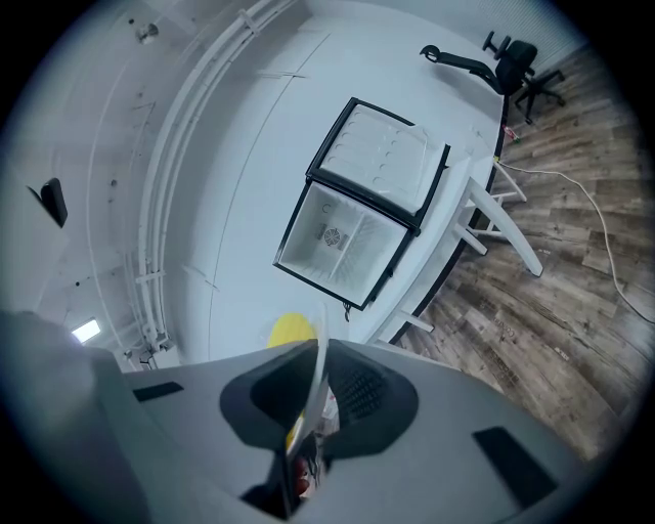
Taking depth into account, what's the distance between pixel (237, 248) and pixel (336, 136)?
134.8 cm.
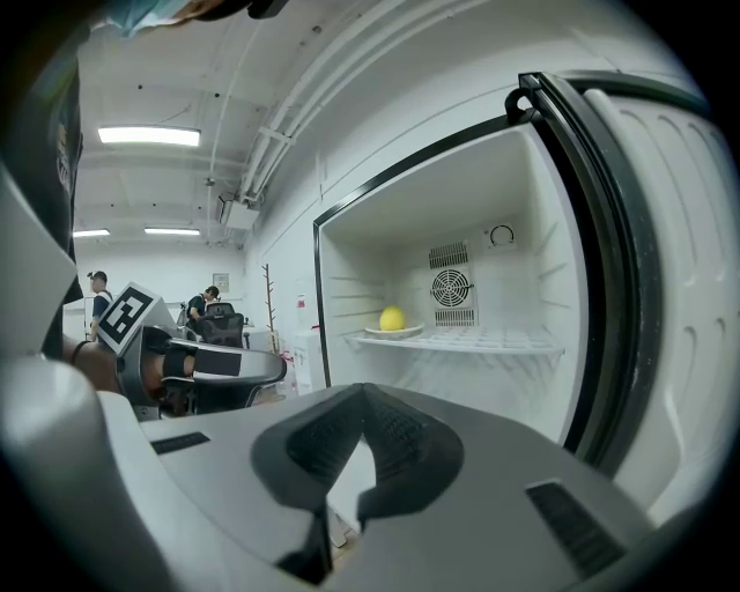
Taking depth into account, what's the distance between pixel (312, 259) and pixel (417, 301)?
138.0 cm.
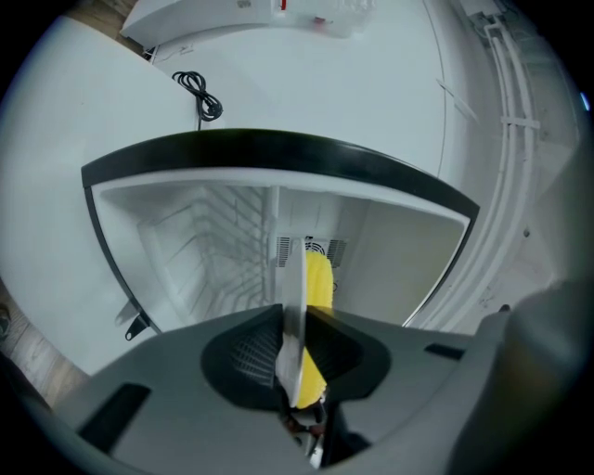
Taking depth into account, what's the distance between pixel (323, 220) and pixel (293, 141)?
25.5 cm.
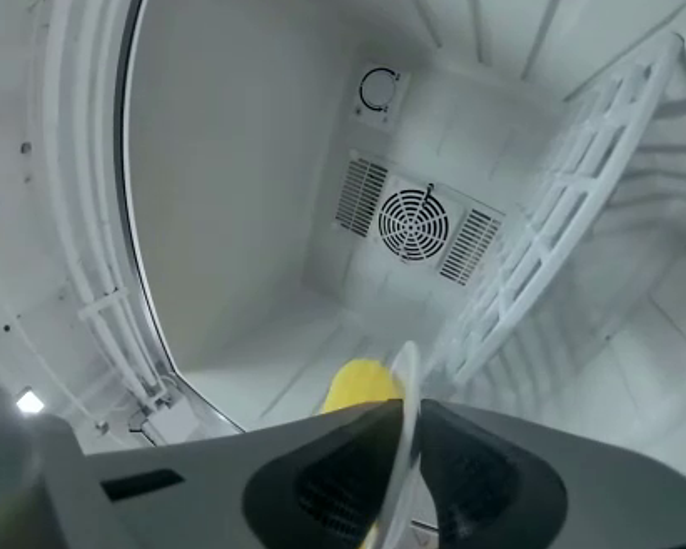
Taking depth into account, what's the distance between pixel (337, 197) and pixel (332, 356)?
19.8 cm.
